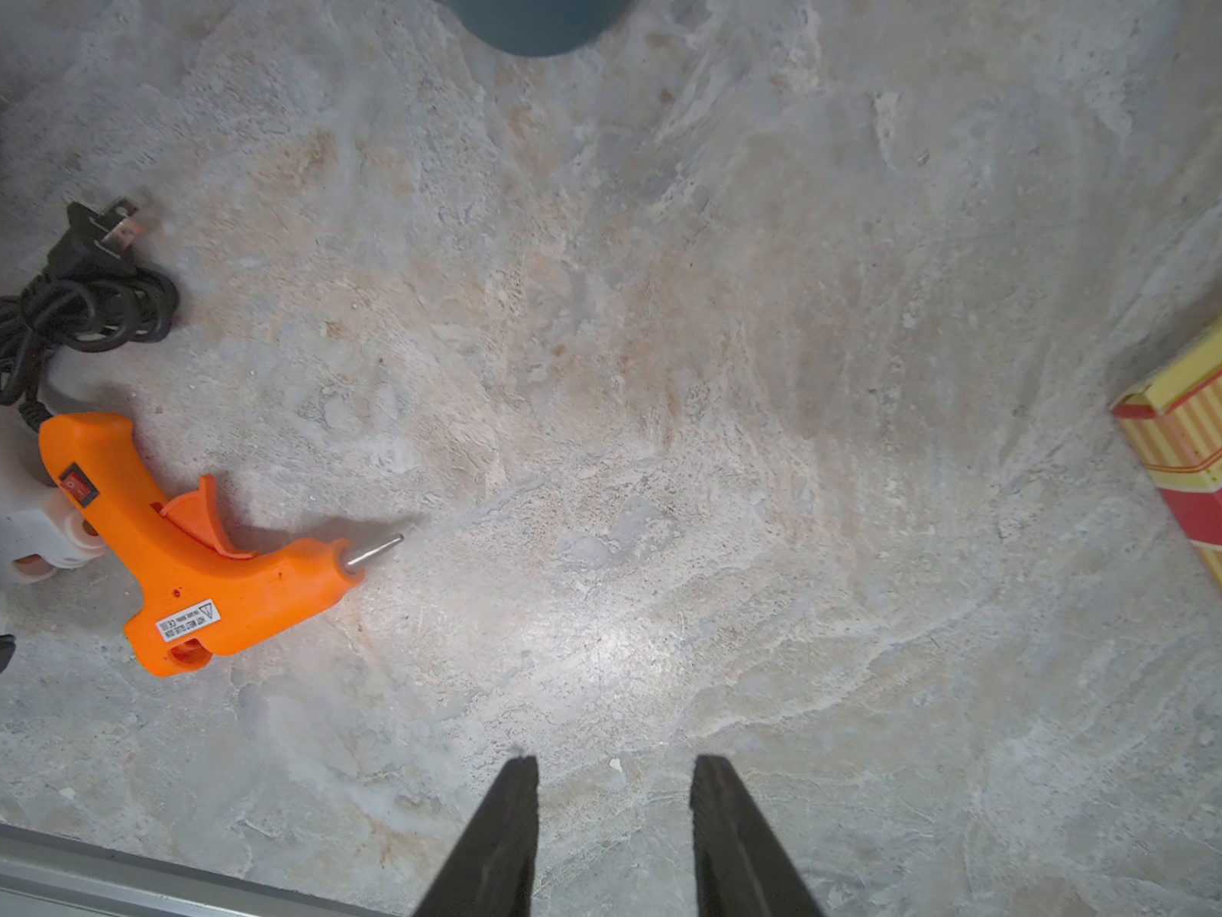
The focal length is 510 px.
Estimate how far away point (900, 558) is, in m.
0.212
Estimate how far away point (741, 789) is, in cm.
8.2
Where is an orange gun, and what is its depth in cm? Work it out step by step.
Location: (221, 597)
Edge pixels: (143, 665), (215, 498)
Size in the image = √((215 − 143)² + (665 − 498)²) = 182 px
Real size ≈ 7.5 cm
Distance from the camera = focal length × real size ÷ size in the image = 510 × 7.5 ÷ 182 = 21.0 cm
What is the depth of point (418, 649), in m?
0.233
